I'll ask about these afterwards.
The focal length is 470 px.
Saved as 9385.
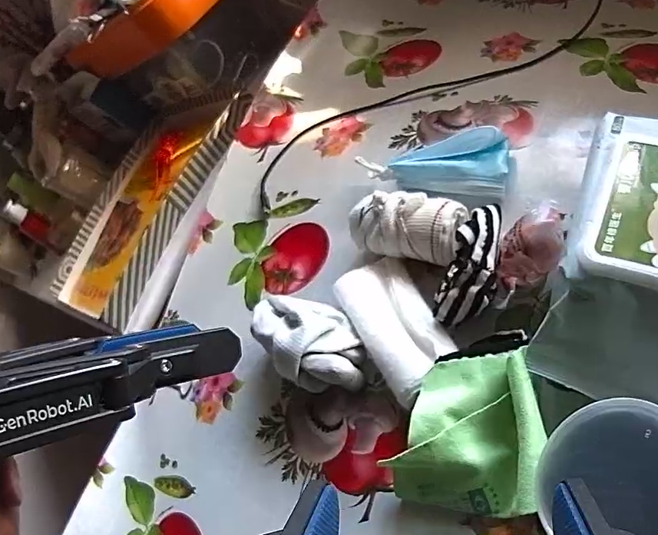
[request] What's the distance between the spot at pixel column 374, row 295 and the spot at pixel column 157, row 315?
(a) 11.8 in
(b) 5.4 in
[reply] a
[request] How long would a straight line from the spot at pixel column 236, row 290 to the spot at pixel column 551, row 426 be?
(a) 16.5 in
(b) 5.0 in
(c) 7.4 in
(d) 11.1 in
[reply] d
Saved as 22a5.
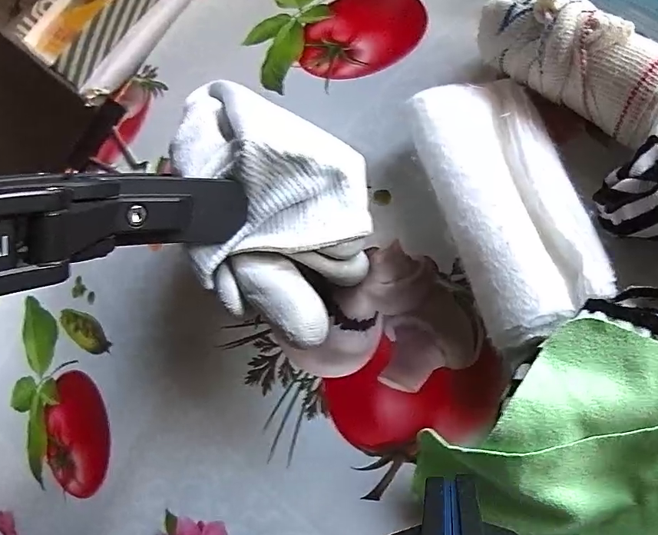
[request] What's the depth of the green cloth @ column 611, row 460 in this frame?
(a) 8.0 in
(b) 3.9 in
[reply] b
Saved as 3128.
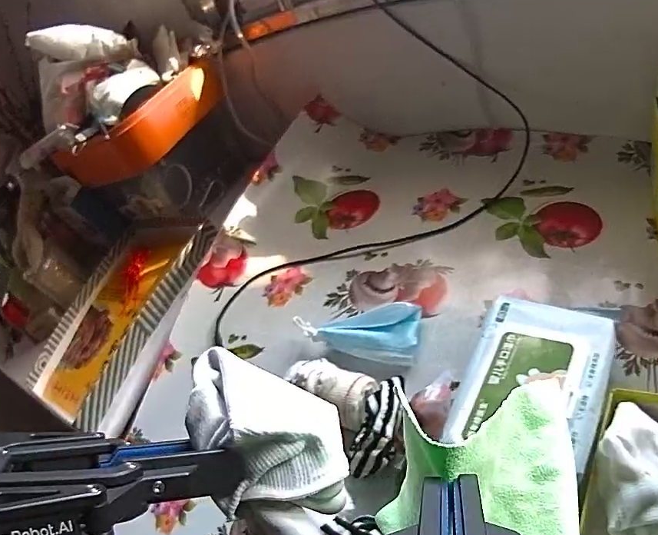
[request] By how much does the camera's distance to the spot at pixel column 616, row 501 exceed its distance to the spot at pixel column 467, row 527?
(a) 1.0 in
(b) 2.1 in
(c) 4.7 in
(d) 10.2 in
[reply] c
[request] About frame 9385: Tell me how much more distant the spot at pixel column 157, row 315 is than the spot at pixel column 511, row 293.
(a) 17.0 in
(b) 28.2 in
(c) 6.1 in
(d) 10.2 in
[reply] d
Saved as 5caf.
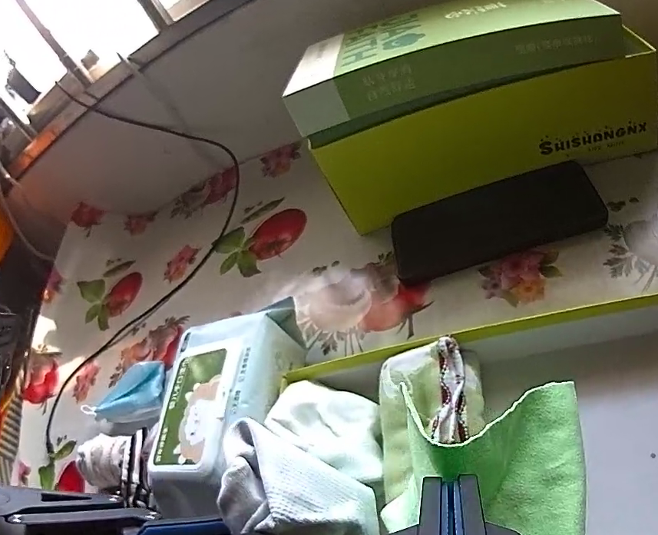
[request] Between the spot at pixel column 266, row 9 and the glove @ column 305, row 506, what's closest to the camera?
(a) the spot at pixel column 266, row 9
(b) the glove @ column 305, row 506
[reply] b
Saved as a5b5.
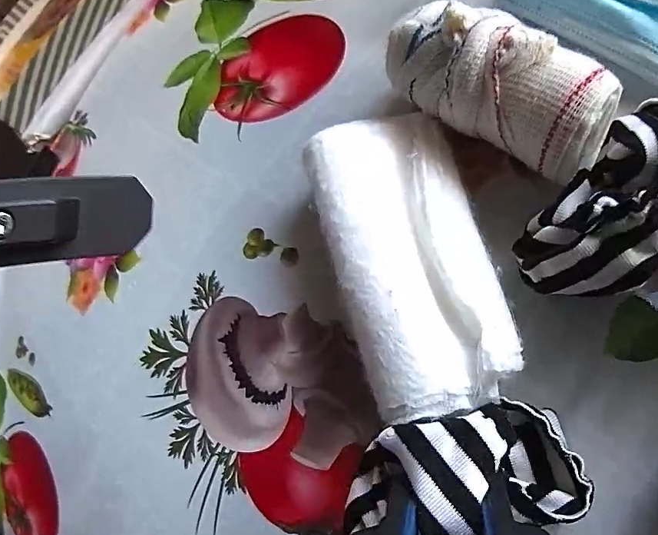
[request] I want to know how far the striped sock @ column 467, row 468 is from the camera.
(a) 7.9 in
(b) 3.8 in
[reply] b
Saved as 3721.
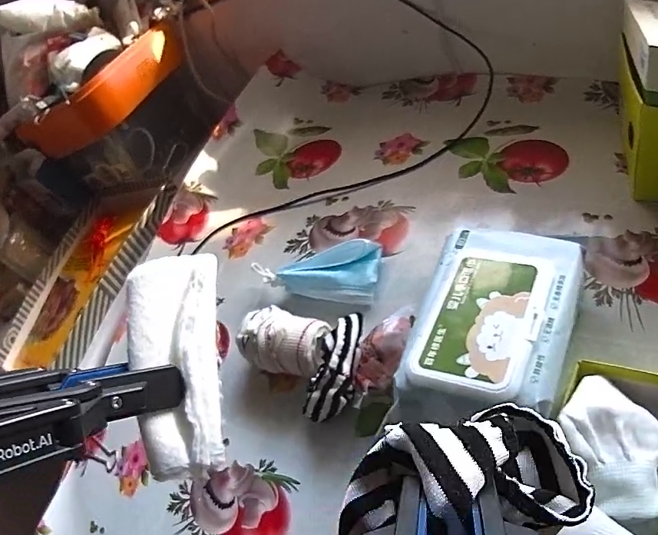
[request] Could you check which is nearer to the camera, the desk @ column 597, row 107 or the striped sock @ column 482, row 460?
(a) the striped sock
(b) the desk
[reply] a
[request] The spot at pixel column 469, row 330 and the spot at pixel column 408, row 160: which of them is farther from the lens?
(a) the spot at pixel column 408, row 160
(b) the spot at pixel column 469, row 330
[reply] a
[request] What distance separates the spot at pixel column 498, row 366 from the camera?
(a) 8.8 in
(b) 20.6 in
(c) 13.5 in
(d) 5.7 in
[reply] a
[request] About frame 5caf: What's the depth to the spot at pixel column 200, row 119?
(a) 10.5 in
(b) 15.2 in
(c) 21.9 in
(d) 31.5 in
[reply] c
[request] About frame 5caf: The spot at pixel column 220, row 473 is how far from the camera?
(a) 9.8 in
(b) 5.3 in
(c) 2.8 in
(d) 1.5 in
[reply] a
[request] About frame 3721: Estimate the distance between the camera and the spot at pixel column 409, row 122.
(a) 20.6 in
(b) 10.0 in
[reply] a
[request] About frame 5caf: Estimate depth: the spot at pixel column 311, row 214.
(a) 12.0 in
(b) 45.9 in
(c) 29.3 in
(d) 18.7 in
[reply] d
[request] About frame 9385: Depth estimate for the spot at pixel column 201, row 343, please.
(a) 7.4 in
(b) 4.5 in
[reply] a
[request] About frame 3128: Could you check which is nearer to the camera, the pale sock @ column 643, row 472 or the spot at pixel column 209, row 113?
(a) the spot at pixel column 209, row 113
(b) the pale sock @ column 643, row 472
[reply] b
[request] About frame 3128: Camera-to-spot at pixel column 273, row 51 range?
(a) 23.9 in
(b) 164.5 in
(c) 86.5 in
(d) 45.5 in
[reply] a
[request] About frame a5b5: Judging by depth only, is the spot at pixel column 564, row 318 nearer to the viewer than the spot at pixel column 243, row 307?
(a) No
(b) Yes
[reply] b
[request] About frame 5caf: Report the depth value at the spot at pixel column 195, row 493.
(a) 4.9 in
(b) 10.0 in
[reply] b
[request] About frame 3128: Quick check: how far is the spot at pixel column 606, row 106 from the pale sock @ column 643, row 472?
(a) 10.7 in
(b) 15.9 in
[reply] b
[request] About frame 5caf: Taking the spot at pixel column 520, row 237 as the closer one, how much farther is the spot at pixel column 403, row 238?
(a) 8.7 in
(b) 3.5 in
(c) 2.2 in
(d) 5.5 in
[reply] c
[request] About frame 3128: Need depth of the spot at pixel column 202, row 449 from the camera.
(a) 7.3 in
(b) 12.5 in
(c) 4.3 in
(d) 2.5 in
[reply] a
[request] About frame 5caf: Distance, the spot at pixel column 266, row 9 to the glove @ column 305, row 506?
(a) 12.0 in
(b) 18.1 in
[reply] b
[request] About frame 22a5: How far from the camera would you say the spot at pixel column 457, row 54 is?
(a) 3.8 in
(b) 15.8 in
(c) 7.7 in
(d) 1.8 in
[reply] c
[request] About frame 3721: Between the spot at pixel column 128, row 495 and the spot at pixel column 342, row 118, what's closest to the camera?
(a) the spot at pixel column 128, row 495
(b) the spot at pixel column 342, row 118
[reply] a
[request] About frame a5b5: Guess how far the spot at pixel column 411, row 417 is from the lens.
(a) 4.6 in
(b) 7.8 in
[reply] a
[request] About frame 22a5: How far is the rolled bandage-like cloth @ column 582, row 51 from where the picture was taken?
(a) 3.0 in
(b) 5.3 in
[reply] b
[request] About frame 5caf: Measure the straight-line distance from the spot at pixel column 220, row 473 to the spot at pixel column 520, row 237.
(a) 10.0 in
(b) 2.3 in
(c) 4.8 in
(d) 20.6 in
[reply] a
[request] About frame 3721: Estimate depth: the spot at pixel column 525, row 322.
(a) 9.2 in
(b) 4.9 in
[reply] a
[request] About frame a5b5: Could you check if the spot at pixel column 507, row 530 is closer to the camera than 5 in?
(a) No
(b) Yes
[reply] b
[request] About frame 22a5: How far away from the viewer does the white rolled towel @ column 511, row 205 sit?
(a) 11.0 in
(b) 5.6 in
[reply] b
